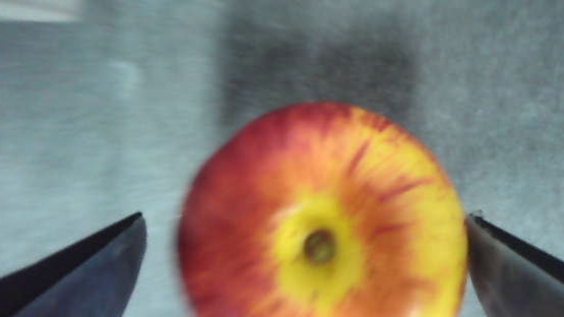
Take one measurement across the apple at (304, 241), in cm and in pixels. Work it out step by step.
Actual size ~ 6.8 cm
Endpoints: (177, 241), (466, 241)
Apparent size = 466 - 177 = 289 px
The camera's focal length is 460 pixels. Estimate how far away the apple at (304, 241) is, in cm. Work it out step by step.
Distance = focal length * actual size / apparent size = 460 * 6.8 / 289 = 10.8 cm
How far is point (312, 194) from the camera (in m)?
0.10
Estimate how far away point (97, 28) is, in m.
0.17
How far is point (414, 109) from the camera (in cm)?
15.7
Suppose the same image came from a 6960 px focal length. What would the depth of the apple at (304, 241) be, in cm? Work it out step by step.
Distance = focal length * actual size / apparent size = 6960 * 6.8 / 289 = 163.8 cm
